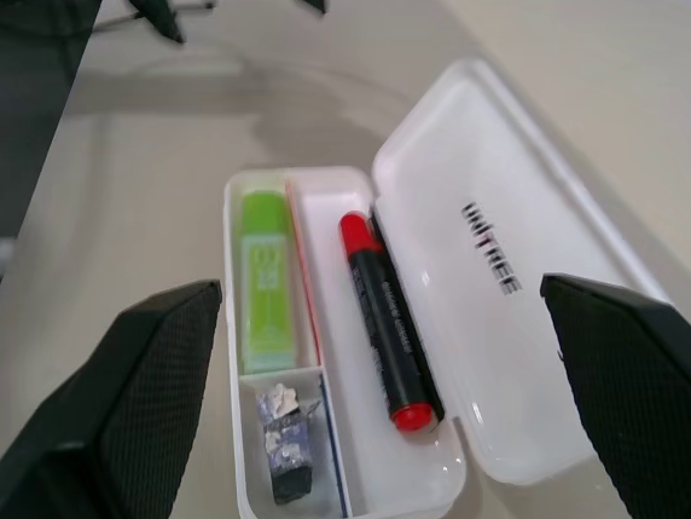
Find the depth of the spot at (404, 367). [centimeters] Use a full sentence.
The distance from the camera to the spot at (404, 367) is 22.0 cm.
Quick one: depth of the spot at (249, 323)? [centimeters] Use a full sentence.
The scene depth at the spot at (249, 323) is 23.4 cm.
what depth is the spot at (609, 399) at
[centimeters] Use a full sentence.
Relative to the camera, the spot at (609, 399) sits at a depth of 7.7 cm.
